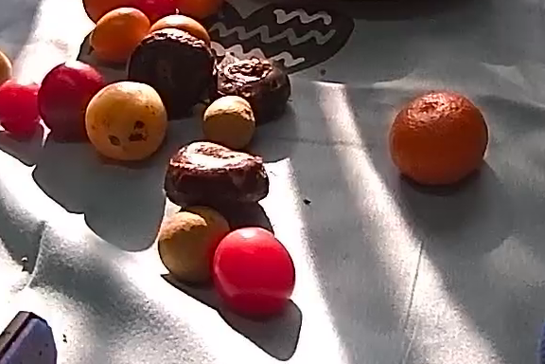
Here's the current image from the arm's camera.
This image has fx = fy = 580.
1. Turn this picture through a half turn: is the small yellow-brown fruit at (189,233) then on the right or left of it?
right
2. Rotating the image by a full turn, which half holds the small yellow-brown fruit at (189,233), left or right?
left
3. If the image is covered over from the top downward, is the small yellow-brown fruit at (189,233) hidden before the small red fruit at (68,88)?
no
4. If the photo were read like a map with north at the top, which of the small red fruit at (68,88) or the small yellow-brown fruit at (189,233) would be further south?
the small yellow-brown fruit
